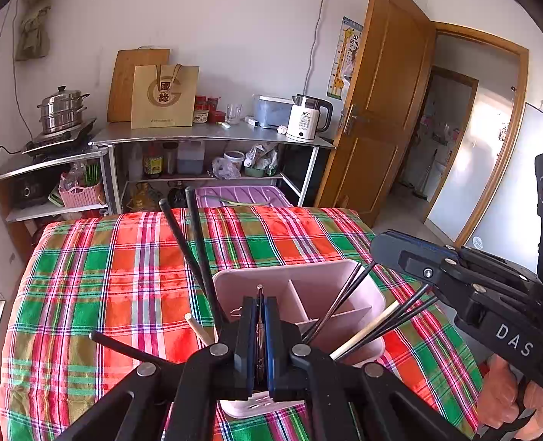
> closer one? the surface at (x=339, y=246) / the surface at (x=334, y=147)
I'd say the surface at (x=339, y=246).
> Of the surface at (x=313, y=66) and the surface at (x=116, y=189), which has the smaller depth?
I'd say the surface at (x=116, y=189).
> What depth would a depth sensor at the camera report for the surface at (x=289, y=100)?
The surface at (x=289, y=100) sits about 1191 mm away.
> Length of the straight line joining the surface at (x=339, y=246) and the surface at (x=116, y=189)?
I get 973 mm.
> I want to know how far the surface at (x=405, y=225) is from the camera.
Roughly 2352 mm.
